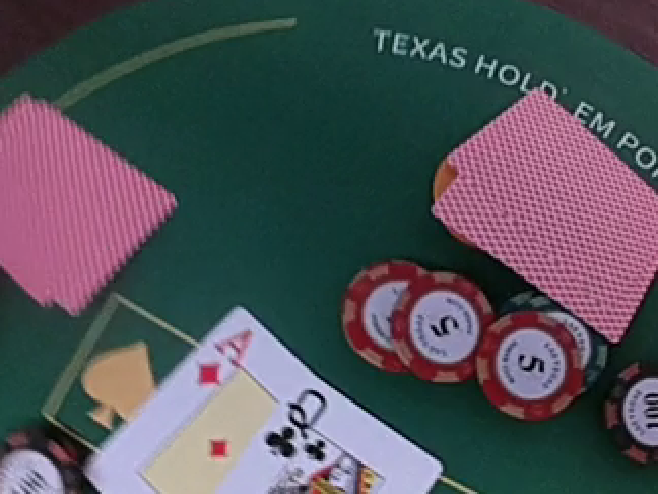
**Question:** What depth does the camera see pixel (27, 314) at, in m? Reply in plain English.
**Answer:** In camera coordinates, pixel (27, 314) has a depth of 0.261 m.

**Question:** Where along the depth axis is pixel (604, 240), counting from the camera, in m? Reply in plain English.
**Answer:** Pixel (604, 240) sits 0.260 m from the camera.

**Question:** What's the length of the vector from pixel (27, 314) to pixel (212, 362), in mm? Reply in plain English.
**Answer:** distance from pixel (27, 314) to pixel (212, 362) is roughly 81 mm

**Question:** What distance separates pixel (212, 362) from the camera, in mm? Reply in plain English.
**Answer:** The depth of pixel (212, 362) is 253 mm.

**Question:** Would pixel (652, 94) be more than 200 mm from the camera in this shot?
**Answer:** Yes

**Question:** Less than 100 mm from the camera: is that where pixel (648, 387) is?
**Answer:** No

